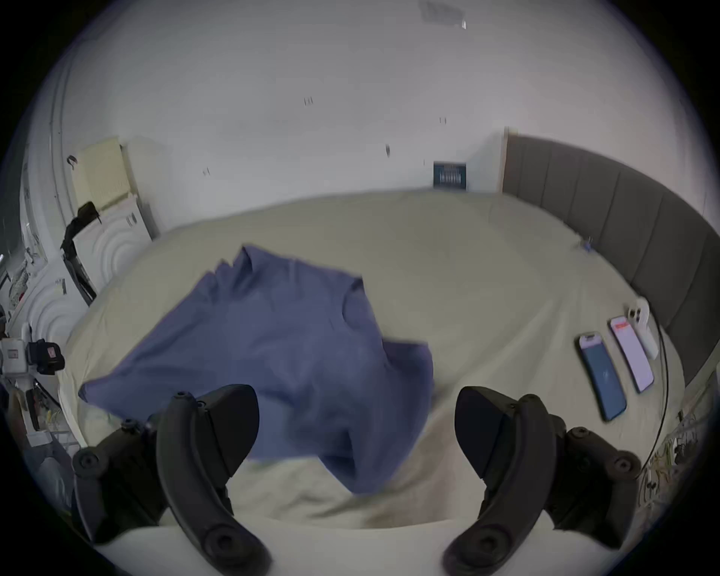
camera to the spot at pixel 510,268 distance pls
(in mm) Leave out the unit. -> 360
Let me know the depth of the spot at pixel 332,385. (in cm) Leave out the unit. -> 20.4
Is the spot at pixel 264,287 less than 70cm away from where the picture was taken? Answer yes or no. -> yes
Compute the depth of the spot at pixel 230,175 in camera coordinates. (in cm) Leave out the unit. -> 88.8
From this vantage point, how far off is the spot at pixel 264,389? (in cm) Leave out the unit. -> 20.4
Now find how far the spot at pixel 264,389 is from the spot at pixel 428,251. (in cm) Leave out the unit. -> 38.9
